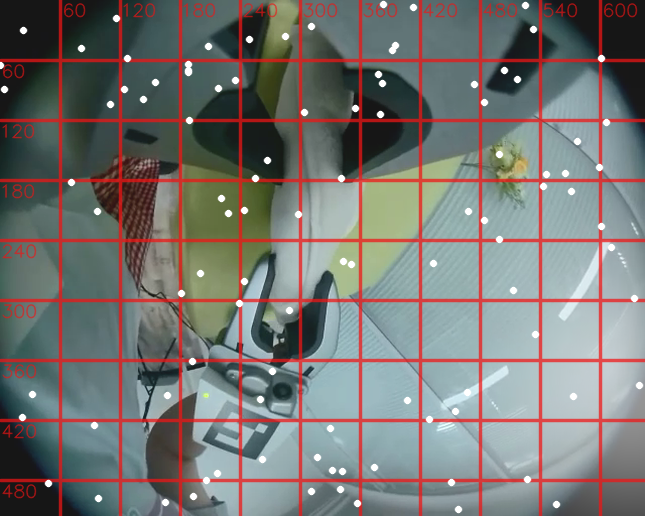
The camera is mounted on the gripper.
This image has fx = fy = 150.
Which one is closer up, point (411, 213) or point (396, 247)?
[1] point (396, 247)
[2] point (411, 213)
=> 2
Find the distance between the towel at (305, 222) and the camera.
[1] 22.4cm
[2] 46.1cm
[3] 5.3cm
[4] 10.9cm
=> 4
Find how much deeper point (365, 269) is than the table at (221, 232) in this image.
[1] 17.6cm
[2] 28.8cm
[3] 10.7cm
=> 2
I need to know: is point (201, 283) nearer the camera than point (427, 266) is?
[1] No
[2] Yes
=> 2
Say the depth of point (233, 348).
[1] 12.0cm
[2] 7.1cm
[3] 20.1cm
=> 1
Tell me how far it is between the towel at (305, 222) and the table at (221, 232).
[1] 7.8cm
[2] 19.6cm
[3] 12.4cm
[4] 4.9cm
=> 1
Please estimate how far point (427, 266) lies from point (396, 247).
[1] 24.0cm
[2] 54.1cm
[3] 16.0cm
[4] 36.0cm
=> 3
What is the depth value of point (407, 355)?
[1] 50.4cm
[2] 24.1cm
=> 1
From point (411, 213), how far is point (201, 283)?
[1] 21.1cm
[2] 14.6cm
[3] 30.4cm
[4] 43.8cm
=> 4
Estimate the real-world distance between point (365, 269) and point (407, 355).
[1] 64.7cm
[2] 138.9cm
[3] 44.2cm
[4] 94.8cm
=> 3
